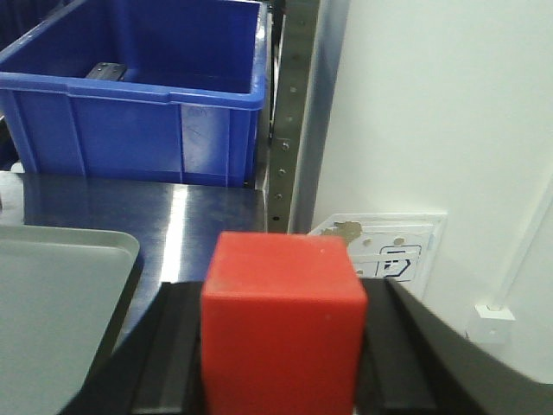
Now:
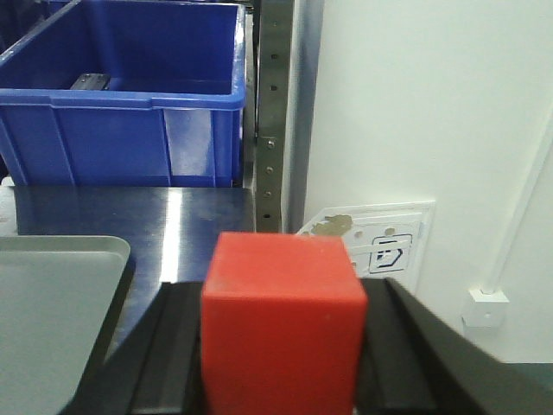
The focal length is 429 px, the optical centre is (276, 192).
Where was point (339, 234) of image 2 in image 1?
[347, 241]
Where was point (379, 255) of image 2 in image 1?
[387, 264]
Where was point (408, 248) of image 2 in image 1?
[416, 259]
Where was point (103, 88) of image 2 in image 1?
[119, 79]
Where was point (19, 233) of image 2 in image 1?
[25, 222]
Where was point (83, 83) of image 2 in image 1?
[99, 72]
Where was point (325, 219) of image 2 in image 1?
[334, 225]
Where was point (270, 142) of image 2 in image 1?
[285, 144]
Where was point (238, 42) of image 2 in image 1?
[259, 41]
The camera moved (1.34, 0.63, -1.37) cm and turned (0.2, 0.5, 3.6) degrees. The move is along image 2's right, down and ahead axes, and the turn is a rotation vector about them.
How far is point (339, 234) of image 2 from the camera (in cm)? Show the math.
Match in image 1: (347, 241)
Lens distortion: small
Without the rotation = (347, 241) rotated by (-0.2, -0.5, -3.6) degrees = (346, 238)
Shift in x = 346 - 339 = 7 px, too small to triangulate
Depth ≈ 92.3 cm
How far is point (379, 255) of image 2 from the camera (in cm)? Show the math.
Match in image 1: (387, 264)
Lens distortion: small
Without the rotation = (387, 264) rotated by (-0.2, -0.5, -3.6) degrees = (387, 258)
Shift in x = 387 - 379 = 8 px, too small to triangulate
Depth ≈ 97.1 cm
